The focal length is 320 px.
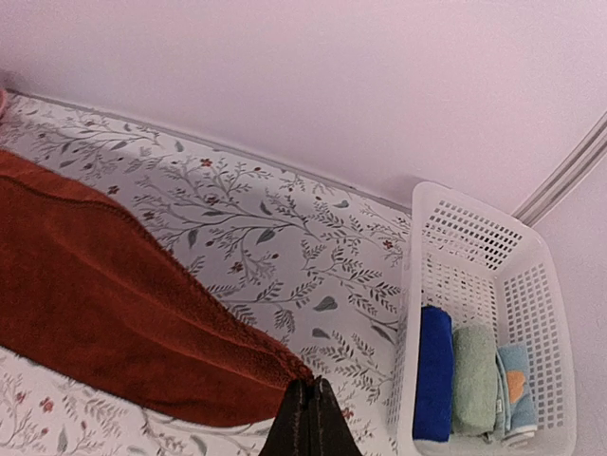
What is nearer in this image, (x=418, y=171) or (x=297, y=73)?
(x=297, y=73)

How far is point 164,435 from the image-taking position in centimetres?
25.1

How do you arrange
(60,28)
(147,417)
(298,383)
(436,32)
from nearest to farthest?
(298,383) → (147,417) → (436,32) → (60,28)

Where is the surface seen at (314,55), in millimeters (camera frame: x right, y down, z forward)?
(12, -217, 374)

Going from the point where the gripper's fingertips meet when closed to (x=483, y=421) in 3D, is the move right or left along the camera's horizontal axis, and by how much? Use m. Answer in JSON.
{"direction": "right", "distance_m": 0.199}

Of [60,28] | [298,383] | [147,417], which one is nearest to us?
[298,383]

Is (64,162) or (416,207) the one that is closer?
(416,207)

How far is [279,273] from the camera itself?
39.5cm

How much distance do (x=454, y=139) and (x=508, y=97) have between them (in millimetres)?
103

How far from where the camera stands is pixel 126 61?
1.352 feet

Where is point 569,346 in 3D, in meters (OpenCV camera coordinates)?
(0.349, 0.158, 0.306)

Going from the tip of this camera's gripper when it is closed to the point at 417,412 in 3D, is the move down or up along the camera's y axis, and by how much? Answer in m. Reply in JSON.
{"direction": "down", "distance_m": 0.124}

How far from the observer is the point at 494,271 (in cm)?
47.0

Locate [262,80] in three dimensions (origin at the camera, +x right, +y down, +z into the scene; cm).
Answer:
(-5.9, -20.1, 41.5)

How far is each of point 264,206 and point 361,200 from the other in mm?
157

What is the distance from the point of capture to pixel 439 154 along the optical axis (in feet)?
1.474

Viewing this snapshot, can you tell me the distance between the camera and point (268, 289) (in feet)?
1.242

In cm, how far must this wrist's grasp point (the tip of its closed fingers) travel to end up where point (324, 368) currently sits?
26.7

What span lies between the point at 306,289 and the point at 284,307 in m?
0.039

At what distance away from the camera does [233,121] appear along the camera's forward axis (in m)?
0.478

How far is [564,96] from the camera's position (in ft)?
1.048

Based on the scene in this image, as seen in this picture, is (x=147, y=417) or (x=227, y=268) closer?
(x=147, y=417)

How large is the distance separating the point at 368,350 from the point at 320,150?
0.984 feet

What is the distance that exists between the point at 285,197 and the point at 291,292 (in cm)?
14.9

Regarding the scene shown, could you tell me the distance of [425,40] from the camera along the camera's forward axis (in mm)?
327

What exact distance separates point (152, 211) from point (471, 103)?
0.452 m

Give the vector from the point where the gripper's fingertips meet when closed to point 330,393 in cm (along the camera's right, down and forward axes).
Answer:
(0.6, -0.7, -1.4)
